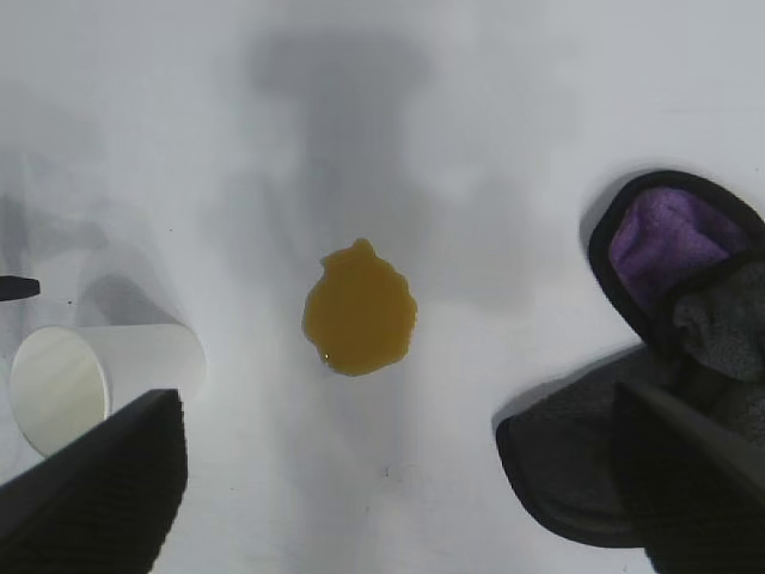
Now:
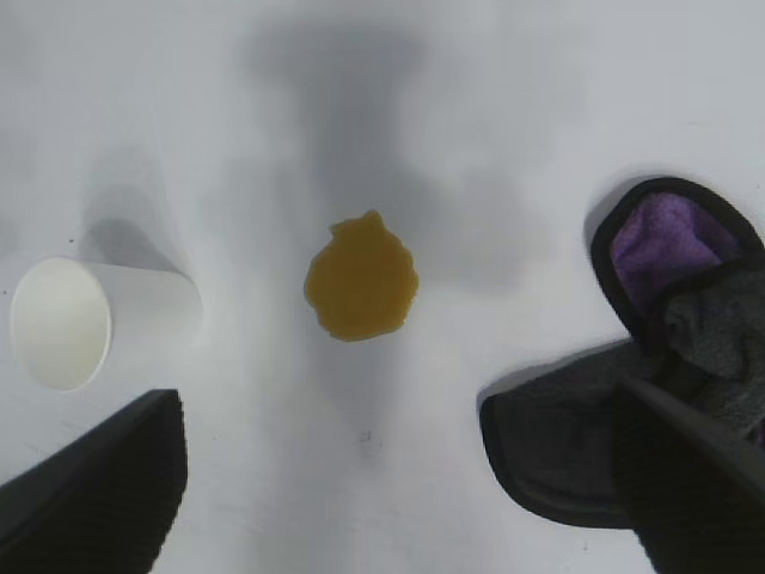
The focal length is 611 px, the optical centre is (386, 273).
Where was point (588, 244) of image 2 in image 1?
[585, 247]
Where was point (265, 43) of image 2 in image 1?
[236, 82]
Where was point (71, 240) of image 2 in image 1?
[69, 302]
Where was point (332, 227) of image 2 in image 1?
[323, 260]
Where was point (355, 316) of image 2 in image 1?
[357, 349]
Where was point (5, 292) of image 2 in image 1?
[12, 361]
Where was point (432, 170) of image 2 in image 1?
[416, 190]
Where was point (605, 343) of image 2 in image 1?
[616, 352]
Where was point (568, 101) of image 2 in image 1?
[547, 103]
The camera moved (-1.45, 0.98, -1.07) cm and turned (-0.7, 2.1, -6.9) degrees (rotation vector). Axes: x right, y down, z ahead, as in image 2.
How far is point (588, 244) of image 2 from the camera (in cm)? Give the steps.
Match in image 1: (585, 247)
Lens distortion: small
Corrected for the turn = (585, 247) rotated by (0.7, -2.1, 6.9) degrees = (563, 262)
Disparity in x = 563 - 588 = -25 px
Pixels from centre = 563 - 386 = 177 px
Depth = (focal length * move right - pixels from centre * move ahead) / disparity = (611 * (-1.45) - 177 * (-1.07)) / (-25) = (-885.95 - (-189.39)) / (-25) = -696.56 / (-25) = 27.9 cm
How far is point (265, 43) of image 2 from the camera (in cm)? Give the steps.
Match in image 1: (236, 82)
Lens distortion: small
Corrected for the turn = (236, 82) rotated by (0.7, -2.1, 6.9) degrees = (236, 54)
Disparity in x = 236 - 265 = -29 px
Pixels from centre = 236 - 386 = -150 px
Depth = (focal length * move right - pixels from centre * move ahead) / disparity = (611 * (-1.45) - (-150) * (-1.07)) / (-29) = (-885.95 - 160.5) / (-29) = -1046.45 / (-29) = 36.1 cm
